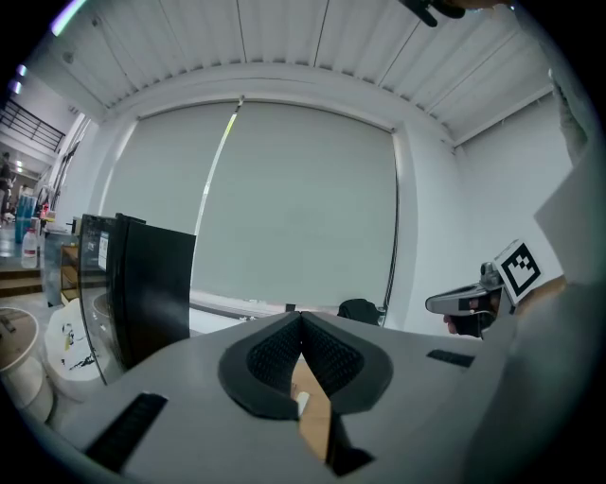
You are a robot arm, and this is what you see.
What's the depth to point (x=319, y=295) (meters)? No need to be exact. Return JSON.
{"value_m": 1.08}
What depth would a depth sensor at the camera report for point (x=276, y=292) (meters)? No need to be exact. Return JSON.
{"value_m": 1.04}
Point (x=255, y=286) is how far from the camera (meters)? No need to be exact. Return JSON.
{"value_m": 1.02}
